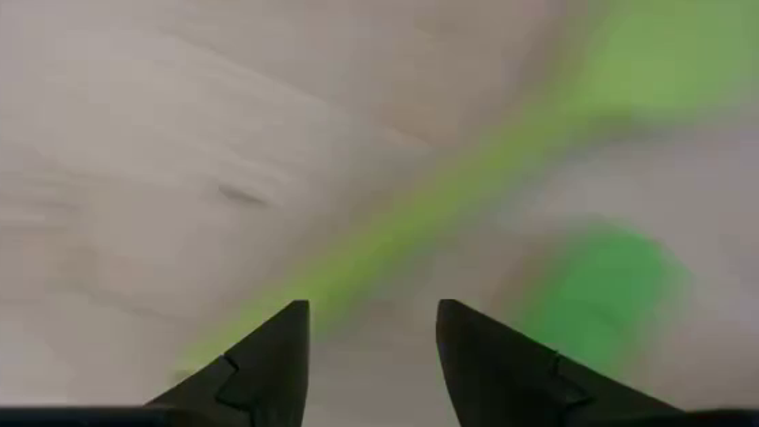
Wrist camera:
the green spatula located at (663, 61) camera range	12.2 cm
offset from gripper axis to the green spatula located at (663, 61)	right: 8.3 cm; up: 6.0 cm
